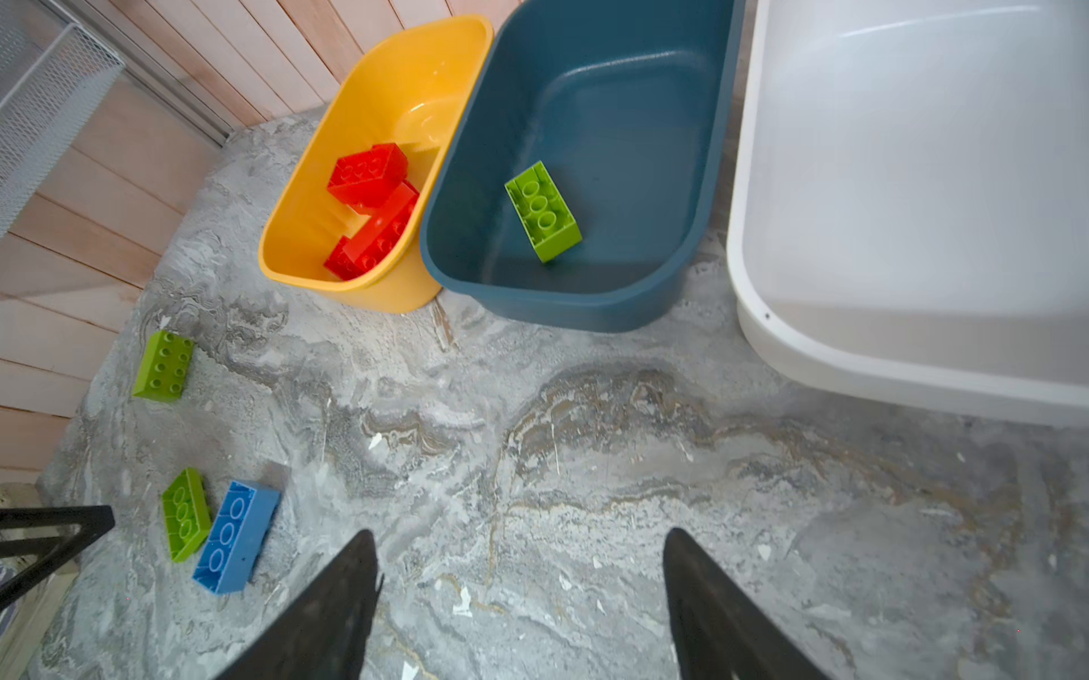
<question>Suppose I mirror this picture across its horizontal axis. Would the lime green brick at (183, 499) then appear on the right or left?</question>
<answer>left</answer>
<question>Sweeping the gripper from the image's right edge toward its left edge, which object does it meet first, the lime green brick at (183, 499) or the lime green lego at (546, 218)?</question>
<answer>the lime green lego</answer>
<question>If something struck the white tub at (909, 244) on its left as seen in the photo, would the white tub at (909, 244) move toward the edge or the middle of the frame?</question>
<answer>the edge</answer>
